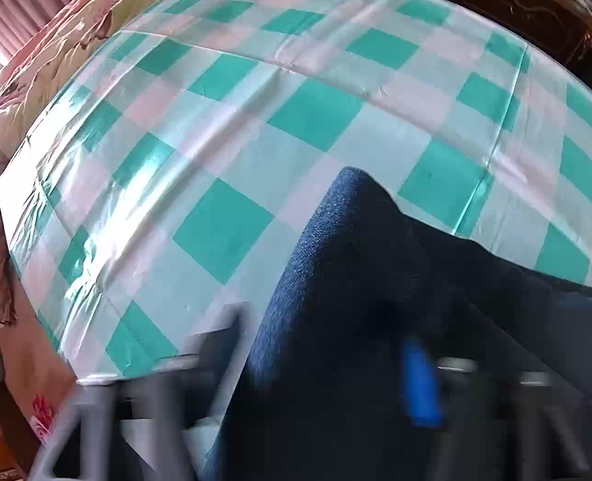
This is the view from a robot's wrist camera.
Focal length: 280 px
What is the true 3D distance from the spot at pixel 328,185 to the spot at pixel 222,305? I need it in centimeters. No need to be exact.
10

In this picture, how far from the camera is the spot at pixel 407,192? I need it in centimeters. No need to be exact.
17

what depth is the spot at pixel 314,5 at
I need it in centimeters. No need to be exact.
26

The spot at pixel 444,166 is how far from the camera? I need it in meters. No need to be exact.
0.17

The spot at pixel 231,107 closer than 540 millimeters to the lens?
yes

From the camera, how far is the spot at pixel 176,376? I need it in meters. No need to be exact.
0.07

